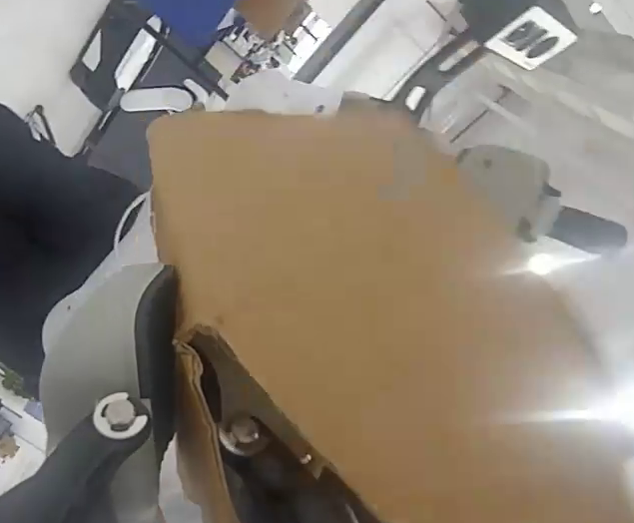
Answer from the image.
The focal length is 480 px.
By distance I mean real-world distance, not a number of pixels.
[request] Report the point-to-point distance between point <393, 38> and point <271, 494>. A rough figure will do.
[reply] 7.7 m.
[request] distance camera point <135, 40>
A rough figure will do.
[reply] 2.9 m.
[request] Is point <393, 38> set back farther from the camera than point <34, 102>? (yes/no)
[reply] Yes.
